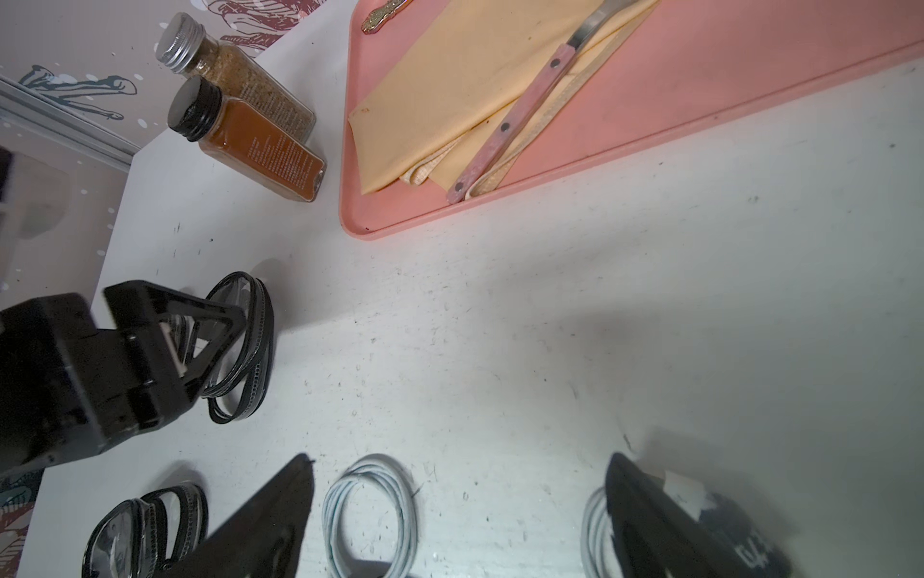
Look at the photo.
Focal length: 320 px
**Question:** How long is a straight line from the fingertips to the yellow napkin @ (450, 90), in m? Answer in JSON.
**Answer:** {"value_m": 0.241}

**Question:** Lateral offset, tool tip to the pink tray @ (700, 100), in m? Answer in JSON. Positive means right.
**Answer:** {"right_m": 0.127}

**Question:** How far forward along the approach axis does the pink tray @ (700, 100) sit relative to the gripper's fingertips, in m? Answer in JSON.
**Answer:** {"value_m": 0.133}

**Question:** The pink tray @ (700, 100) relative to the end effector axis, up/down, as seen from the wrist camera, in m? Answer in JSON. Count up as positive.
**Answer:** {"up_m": 0.093}

